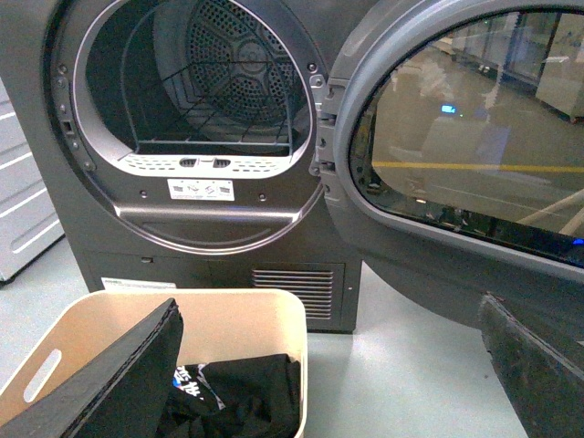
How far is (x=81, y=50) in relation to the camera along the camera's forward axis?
523mm

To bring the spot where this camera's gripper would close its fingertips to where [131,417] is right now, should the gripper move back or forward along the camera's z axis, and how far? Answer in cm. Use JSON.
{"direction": "back", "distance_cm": 3.1}

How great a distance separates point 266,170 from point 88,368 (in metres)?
0.564

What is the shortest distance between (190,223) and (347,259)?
0.293 meters

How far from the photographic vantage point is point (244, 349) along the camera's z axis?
629 mm

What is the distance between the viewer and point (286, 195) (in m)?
0.620

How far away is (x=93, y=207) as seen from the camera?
0.652 metres

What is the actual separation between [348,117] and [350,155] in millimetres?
50

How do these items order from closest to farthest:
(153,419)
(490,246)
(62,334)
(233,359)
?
(153,419)
(490,246)
(62,334)
(233,359)

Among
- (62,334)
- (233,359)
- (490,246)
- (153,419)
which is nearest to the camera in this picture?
(153,419)

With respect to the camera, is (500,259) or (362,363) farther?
(362,363)

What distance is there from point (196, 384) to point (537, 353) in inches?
25.14

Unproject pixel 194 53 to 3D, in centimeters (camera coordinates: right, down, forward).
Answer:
(-23.8, -41.5, 88.0)

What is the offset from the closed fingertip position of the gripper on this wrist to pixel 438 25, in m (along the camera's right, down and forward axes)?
(0.129, -0.209, 0.238)

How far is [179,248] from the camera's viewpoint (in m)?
0.683

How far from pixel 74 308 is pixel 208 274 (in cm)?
24.0

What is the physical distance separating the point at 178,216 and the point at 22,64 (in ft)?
1.040

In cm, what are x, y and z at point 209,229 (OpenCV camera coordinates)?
(-15.1, 1.0, 66.2)

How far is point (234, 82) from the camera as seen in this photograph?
35.81 inches

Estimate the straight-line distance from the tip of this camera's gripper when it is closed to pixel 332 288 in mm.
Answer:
618

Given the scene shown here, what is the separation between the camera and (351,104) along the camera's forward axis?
0.415 meters

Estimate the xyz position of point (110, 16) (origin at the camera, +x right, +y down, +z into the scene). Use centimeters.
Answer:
(-26.5, -30.3, 52.6)

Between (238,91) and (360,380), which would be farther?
(238,91)

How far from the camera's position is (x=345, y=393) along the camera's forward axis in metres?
0.662

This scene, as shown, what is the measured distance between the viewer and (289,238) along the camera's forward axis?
2.134ft

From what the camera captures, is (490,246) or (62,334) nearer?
(490,246)

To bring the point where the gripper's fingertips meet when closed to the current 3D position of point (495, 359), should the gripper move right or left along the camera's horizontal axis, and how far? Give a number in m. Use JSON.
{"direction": "right", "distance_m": 0.043}
